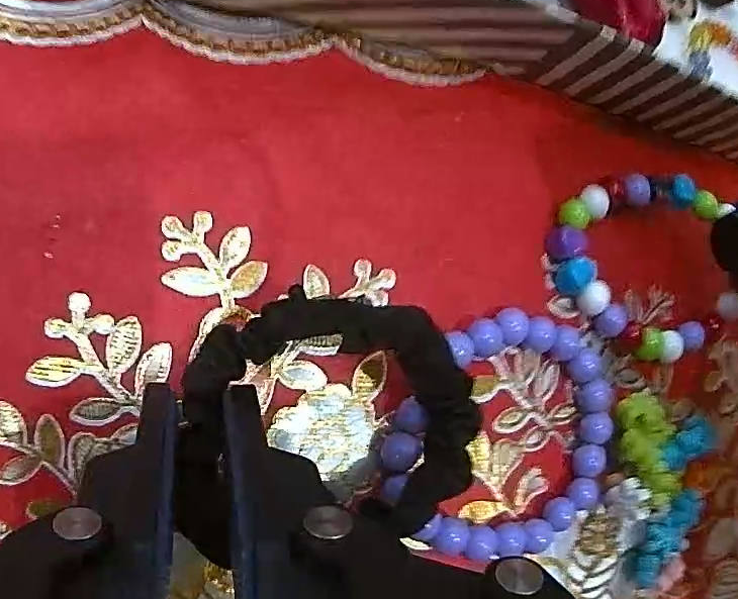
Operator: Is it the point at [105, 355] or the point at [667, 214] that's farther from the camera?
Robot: The point at [667, 214].
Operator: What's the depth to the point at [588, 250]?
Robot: 0.180m.
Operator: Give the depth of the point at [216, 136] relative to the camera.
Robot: 0.144m.
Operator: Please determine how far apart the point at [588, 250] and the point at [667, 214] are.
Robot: 0.044m.
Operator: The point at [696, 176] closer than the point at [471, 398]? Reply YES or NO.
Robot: NO.
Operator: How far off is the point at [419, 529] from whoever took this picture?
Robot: 0.137m.
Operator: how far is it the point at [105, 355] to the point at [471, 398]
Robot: 0.084m.
